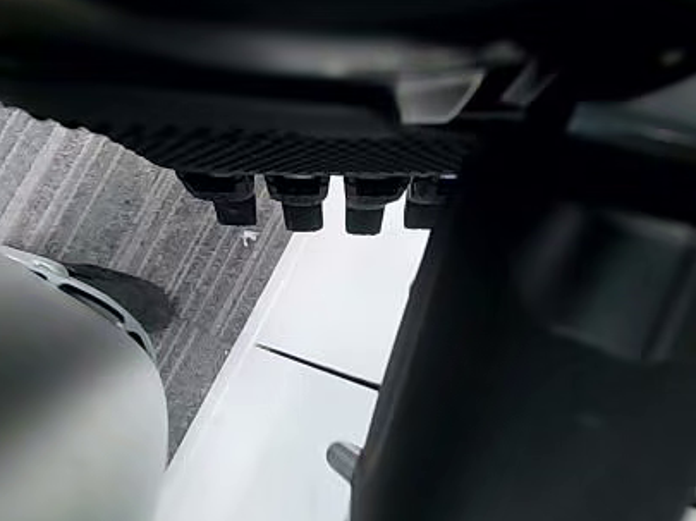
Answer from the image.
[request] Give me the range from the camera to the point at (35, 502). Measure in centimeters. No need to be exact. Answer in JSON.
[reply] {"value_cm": 16}
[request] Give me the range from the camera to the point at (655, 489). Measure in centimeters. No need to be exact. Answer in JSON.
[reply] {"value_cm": 5}
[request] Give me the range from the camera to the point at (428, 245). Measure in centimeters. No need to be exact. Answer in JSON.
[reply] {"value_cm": 6}
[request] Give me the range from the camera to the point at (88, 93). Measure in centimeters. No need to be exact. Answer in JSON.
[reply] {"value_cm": 6}
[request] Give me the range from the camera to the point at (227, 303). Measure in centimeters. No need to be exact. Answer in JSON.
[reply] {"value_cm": 62}
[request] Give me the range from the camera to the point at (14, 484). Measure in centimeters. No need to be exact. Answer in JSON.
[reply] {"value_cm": 15}
